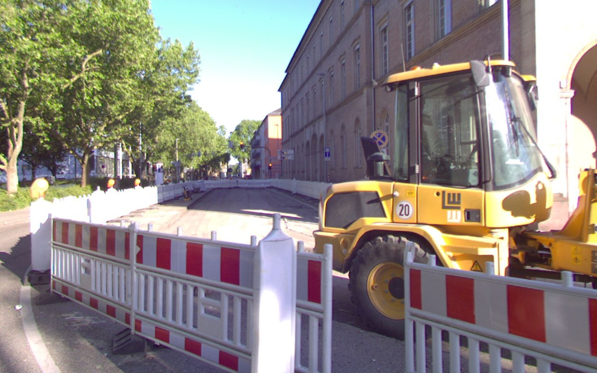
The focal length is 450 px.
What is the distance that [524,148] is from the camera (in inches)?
177

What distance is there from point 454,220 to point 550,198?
2.94 ft

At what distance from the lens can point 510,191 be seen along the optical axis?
4367 millimetres

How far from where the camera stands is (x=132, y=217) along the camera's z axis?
1753 cm

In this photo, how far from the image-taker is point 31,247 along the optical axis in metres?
10.3

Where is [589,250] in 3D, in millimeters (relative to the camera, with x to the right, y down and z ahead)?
(2414, 516, 4124)

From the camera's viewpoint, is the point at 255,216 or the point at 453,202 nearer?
the point at 453,202

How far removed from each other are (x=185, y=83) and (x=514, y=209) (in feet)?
112

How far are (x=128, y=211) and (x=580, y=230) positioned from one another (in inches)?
685

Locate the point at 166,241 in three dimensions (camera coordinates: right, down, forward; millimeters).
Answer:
(-3613, 1456, 11963)

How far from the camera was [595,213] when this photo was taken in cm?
414

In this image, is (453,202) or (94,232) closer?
(453,202)

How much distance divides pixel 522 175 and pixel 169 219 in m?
14.9

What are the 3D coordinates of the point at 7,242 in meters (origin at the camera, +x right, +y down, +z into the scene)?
(-7.76, 1.47, 11.28)

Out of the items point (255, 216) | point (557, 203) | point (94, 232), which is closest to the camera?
point (557, 203)

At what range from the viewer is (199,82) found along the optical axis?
37848 millimetres

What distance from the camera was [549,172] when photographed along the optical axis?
467cm

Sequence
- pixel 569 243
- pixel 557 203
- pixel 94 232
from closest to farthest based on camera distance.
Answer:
pixel 569 243, pixel 557 203, pixel 94 232

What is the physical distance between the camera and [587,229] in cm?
433

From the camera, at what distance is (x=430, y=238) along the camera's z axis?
15.9 ft

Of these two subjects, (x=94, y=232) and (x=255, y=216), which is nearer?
(x=94, y=232)

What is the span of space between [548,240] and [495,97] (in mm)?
1390

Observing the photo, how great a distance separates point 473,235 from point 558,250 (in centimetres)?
77
